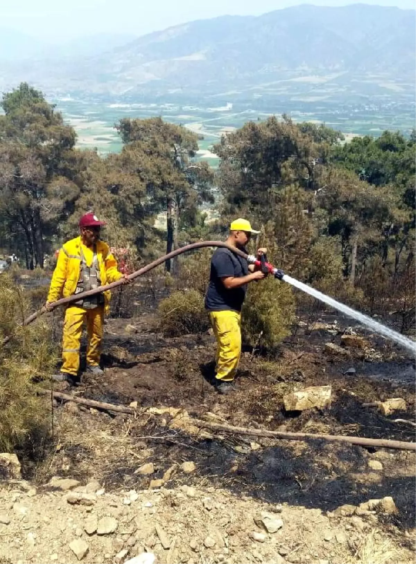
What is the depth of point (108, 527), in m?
2.838
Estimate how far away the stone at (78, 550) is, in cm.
271.3
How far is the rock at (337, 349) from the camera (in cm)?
664.5
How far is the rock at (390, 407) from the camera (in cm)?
482.4
